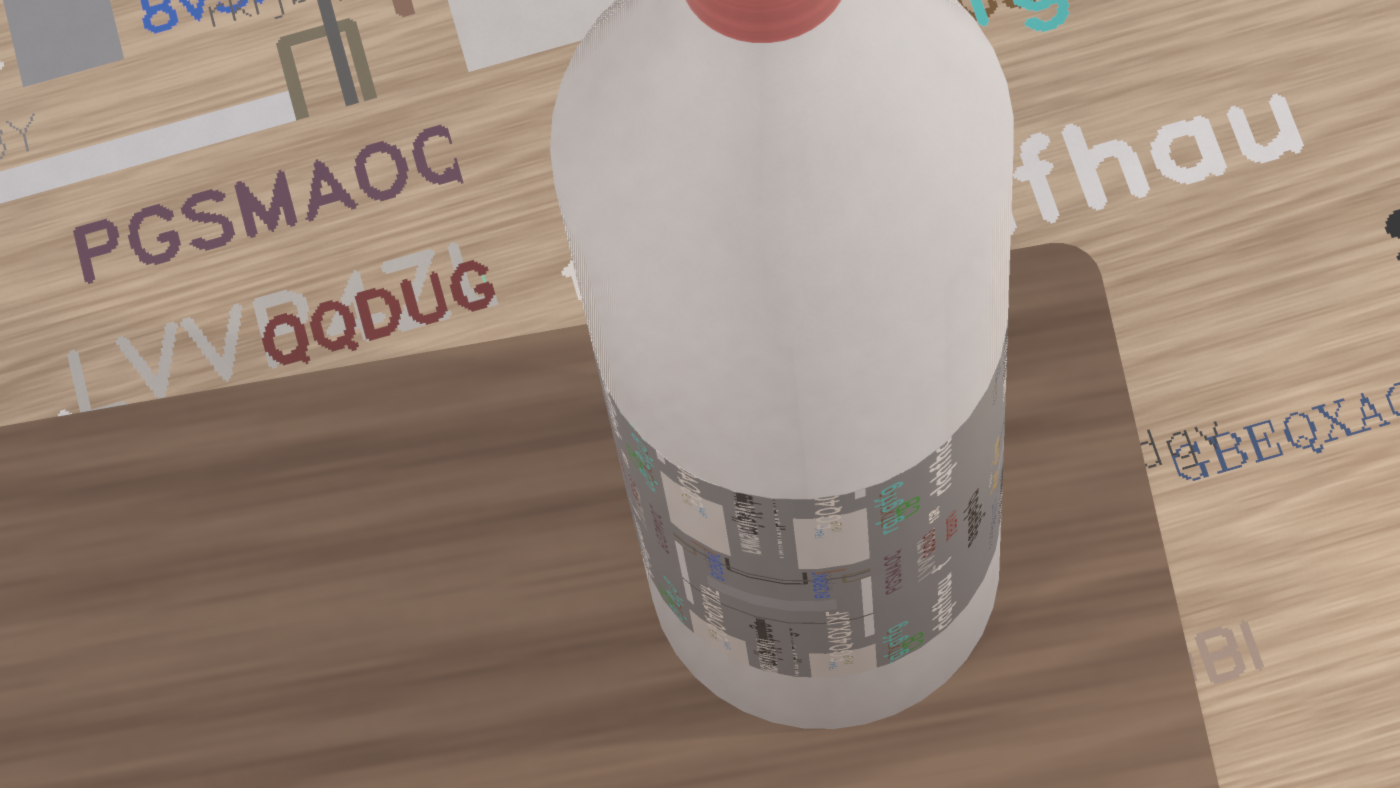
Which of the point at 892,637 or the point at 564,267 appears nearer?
the point at 892,637

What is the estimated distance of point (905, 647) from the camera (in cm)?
81.2

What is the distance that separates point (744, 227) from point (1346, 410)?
0.30 meters

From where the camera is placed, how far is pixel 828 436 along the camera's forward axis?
68.2cm

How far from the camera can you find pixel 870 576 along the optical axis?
760 mm

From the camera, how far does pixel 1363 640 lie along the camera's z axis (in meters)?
0.85

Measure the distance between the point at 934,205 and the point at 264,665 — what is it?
0.30 m

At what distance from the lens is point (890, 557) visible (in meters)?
0.75

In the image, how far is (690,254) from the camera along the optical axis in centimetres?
63.2

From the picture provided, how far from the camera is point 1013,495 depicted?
2.869 ft

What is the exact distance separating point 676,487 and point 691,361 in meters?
0.08

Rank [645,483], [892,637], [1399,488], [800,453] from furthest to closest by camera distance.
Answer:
1. [1399,488]
2. [892,637]
3. [645,483]
4. [800,453]

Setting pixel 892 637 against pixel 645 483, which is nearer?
pixel 645 483

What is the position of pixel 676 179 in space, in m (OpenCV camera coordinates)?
(-0.004, -0.039, 0.624)

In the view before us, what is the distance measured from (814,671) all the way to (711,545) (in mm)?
74

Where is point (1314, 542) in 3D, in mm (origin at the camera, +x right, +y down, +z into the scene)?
(153, 37, 865)

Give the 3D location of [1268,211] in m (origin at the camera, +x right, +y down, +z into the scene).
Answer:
(0.148, -0.047, 0.901)

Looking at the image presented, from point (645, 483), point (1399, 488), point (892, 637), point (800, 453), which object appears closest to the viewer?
point (800, 453)

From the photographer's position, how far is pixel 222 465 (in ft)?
2.93

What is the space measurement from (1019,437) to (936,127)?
0.855 feet

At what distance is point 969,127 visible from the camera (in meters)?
0.64

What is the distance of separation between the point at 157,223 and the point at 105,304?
0.086ft

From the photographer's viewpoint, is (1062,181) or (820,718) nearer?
(820,718)
